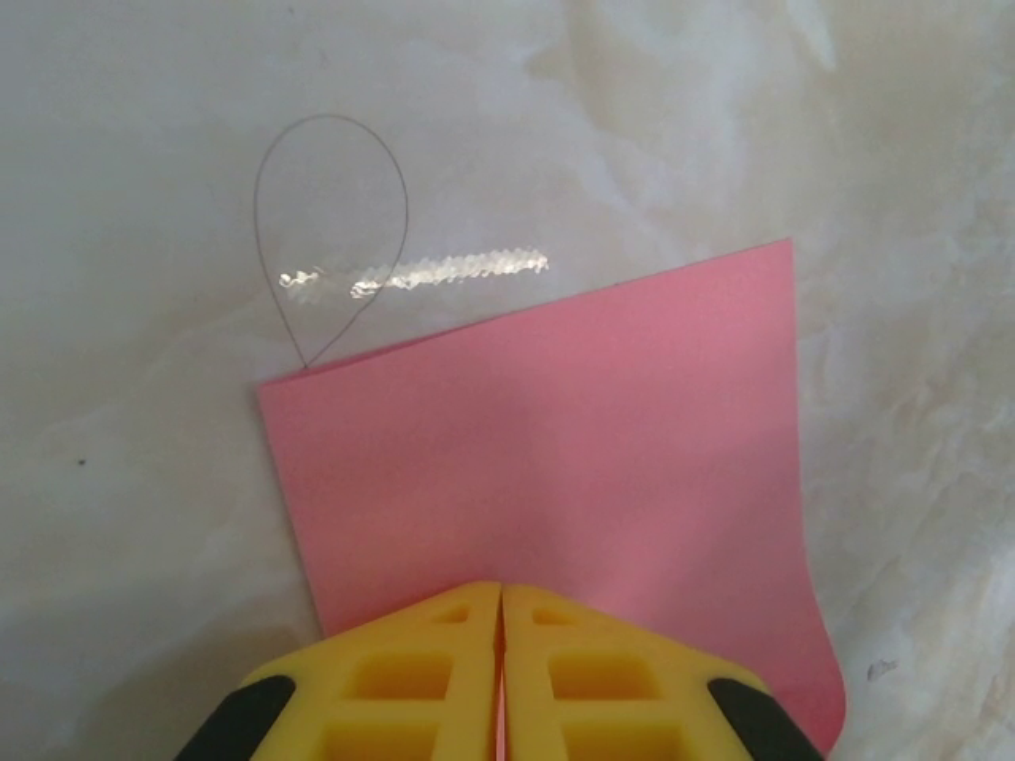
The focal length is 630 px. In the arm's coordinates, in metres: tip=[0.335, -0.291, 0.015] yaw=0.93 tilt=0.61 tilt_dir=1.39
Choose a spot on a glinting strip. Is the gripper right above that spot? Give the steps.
Glinting strip: at (413, 273)
Spot straight below the gripper: (500, 611)
Offset right in the picture ~ -0.013 m
Offset up in the picture ~ 0.050 m
Picture right, in the arm's axes = (cos(yaw), sin(yaw)) = (cos(0.93), sin(0.93)) = (0.598, 0.802)
Picture up, in the arm's axes = (-sin(yaw), cos(yaw)) = (-0.802, 0.598)
Move = offset right * picture right + offset up * picture up = -0.013 * (0.598, 0.802) + 0.050 * (-0.802, 0.598) = (-0.048, 0.019) m
New position = tip + move = (0.335, -0.291) + (-0.048, 0.019) = (0.287, -0.272) m
Distance to move = sqrt((-0.048)**2 + 0.019**2) = 0.052 m
Lined up (within 0.02 m)? 0.052 >= 0.02, so no
